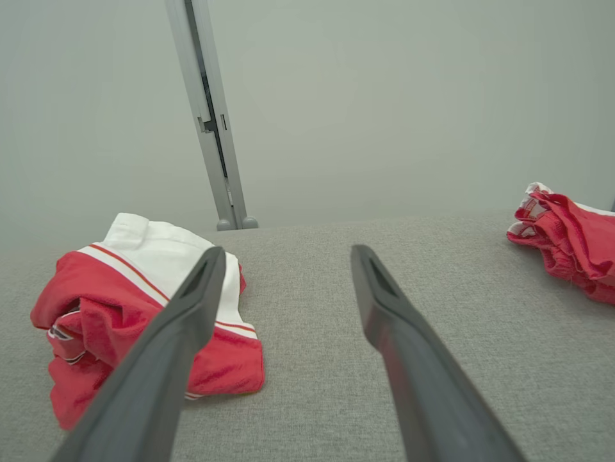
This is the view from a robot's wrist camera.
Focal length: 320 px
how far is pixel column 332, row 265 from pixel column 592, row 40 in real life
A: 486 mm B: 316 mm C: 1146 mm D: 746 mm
D
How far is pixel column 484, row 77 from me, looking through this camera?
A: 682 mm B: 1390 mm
A
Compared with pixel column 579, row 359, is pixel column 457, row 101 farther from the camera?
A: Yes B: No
A
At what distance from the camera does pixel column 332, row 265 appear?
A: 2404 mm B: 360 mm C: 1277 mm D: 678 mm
B
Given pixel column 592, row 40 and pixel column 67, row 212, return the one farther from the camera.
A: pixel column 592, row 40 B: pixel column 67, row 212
B
